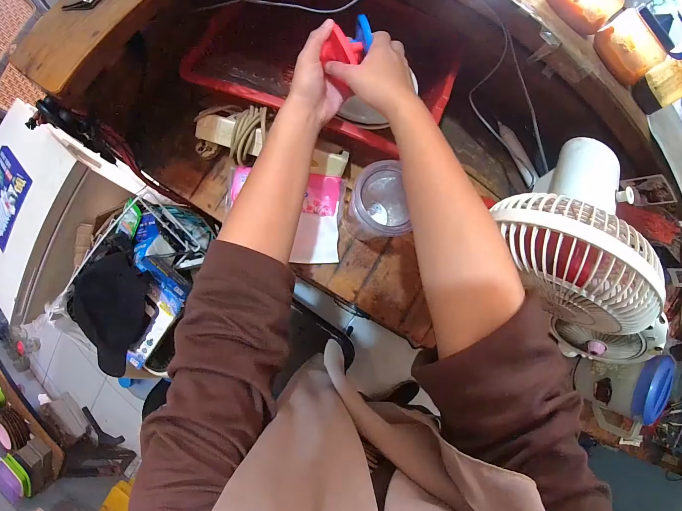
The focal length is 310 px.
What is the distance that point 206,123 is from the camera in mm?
377

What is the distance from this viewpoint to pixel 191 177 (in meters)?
0.437

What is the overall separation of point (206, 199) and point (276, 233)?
0.224 meters

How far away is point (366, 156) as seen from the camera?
18.34 inches

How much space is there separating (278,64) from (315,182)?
0.601ft

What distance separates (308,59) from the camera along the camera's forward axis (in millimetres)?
266

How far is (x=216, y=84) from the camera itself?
1.143 feet

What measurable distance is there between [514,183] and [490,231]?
39.2 centimetres

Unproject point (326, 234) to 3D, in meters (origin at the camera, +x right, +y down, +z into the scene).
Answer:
(-0.020, -0.029, 0.432)

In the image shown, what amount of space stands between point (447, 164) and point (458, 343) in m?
0.138

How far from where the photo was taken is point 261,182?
280mm

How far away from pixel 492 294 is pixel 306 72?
26.6 cm

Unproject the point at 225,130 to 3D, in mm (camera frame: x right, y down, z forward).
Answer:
(-160, -174, 379)

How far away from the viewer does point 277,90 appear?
0.360 m

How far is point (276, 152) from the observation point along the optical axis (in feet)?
0.922

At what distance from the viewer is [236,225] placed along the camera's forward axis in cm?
27.3

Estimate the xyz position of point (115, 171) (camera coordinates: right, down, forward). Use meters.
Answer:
(-0.620, -0.235, 0.653)
